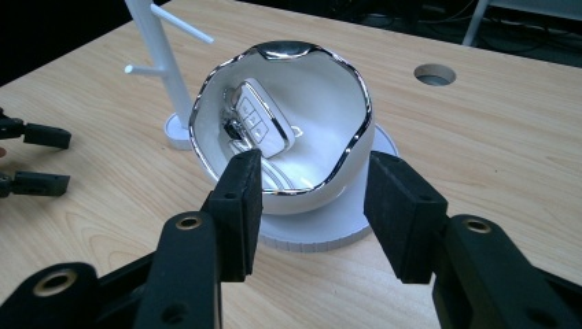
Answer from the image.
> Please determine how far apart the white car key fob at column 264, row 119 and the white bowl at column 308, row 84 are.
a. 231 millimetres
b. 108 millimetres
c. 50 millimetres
c.
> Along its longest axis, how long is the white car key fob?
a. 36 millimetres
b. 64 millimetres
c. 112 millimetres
b.
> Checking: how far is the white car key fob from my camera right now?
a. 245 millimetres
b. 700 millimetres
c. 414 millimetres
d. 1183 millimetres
a.
